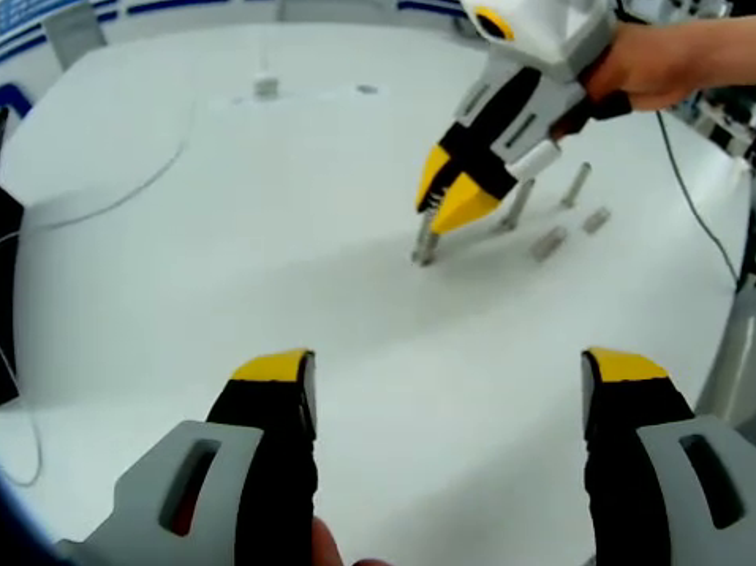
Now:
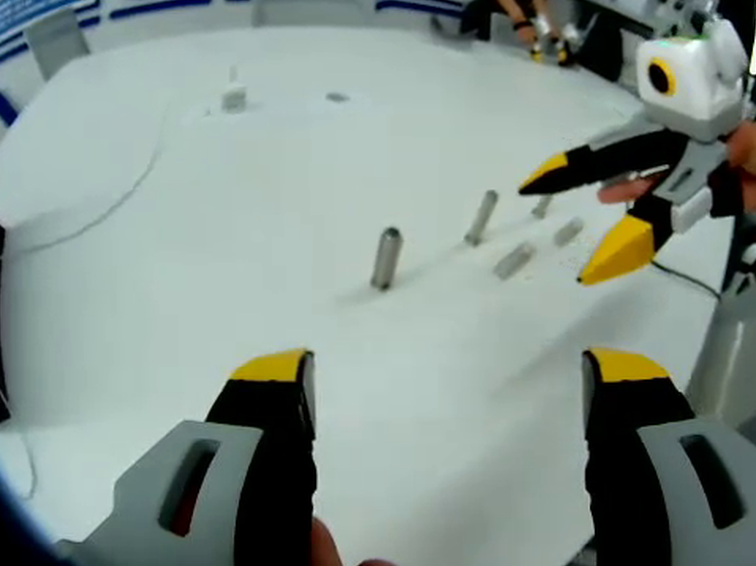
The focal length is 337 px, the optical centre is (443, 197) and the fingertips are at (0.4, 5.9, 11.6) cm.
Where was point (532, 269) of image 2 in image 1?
[563, 256]
